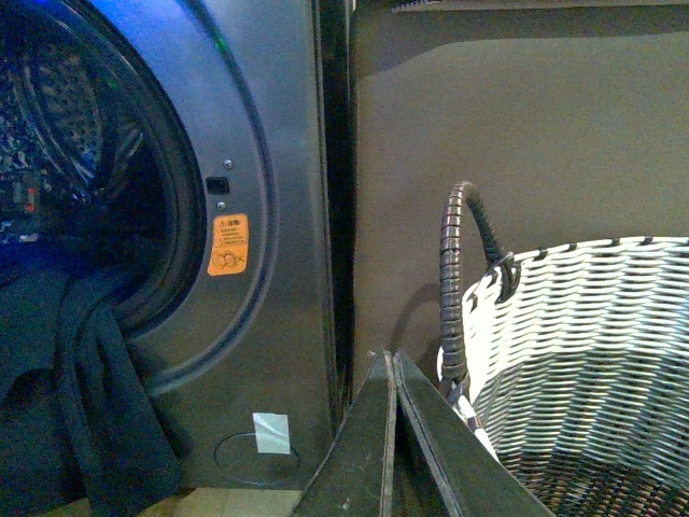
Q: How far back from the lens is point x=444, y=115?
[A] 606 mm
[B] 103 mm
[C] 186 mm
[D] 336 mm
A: [D] 336 mm
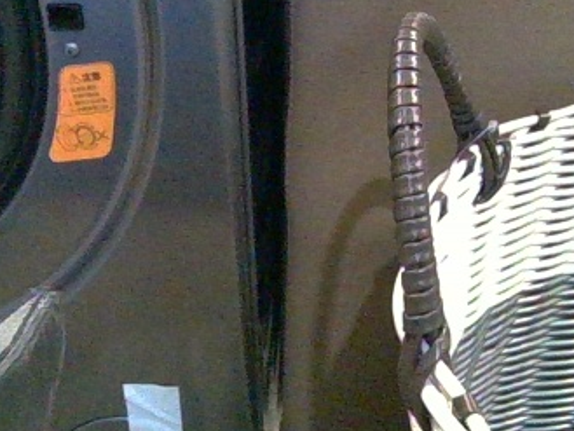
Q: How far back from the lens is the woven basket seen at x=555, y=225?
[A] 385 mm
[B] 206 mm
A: [A] 385 mm
